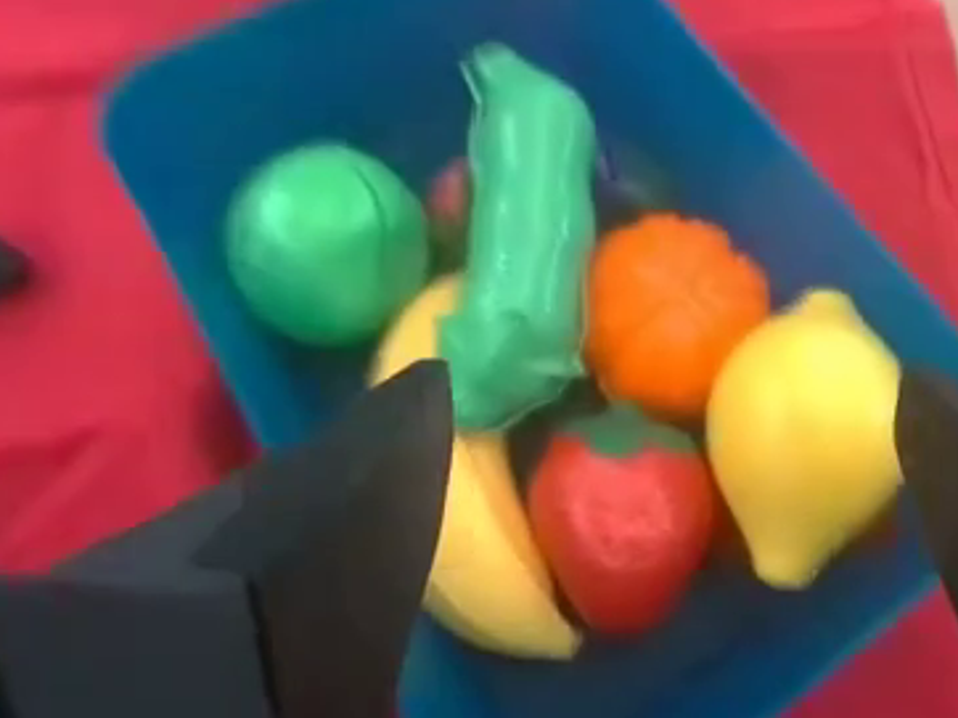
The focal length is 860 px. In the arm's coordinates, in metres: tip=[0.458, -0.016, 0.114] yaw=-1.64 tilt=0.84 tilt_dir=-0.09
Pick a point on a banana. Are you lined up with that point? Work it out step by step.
Banana: at (490, 586)
Where the gripper would land if it went straight down: (640, 541)
Error right in the image ≈ -0.032 m
Error up in the image ≈ -0.008 m
Image right, in the arm's axes = (cos(yaw), sin(yaw)) = (cos(-1.64), sin(-1.64)) = (-0.069, -0.998)
Image up, in the arm's axes = (-sin(yaw), cos(yaw)) = (0.998, -0.069)
Move = error right × image right + error up × image up = -0.032 × (-0.069, -0.998) + (-0.008) × (0.998, -0.069) = (-0.006, 0.032) m
Goal = tip + move = (0.458, -0.016) + (-0.006, 0.032) = (0.452, 0.016) m
Length of the move = √((-0.006)² + 0.032²) = 0.033 m
Lined up (within 0.02 m)? 0.033 ≥ 0.02, so no
